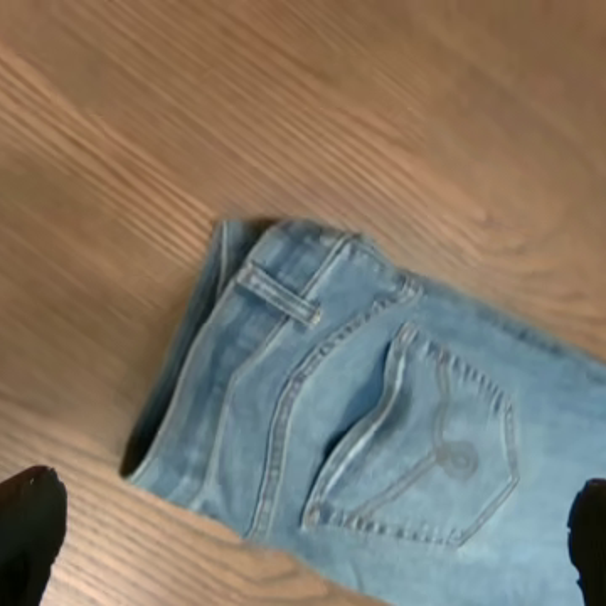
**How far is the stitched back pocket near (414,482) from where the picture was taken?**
39.0 centimetres

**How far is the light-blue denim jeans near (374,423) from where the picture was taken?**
38.1 centimetres

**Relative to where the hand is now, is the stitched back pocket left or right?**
right

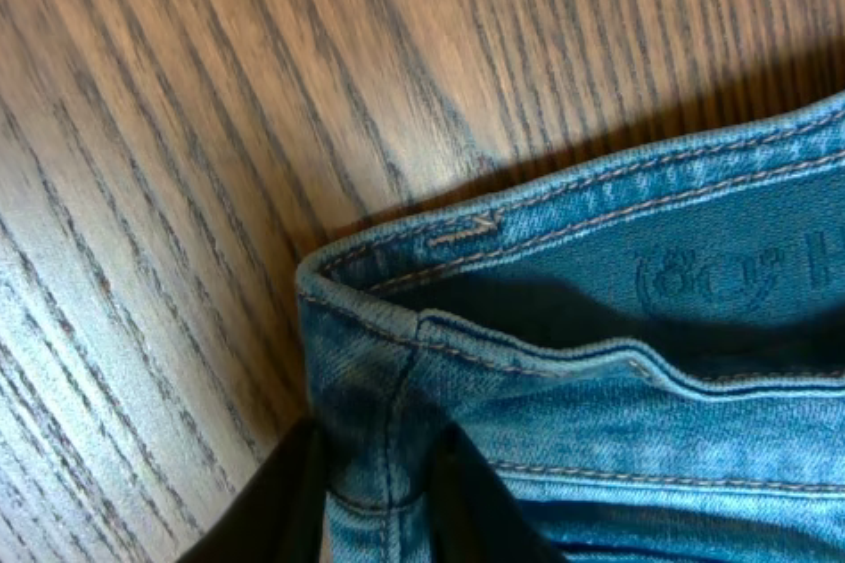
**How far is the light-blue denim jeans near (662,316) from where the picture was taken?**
9.8 centimetres

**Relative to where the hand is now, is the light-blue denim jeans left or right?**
right

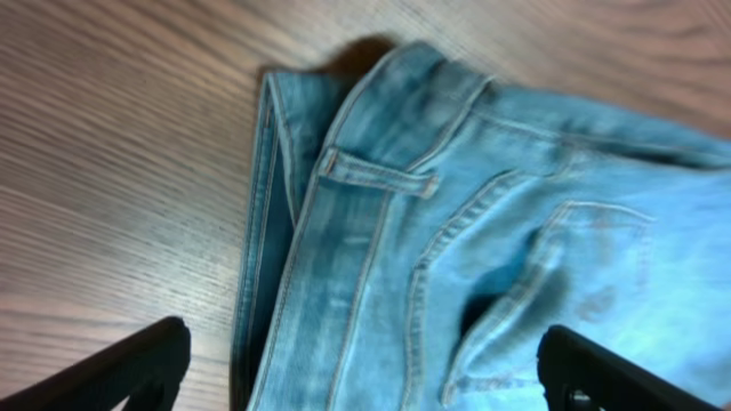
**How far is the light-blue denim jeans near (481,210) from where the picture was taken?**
20.3 centimetres

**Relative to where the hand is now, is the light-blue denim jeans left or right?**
right

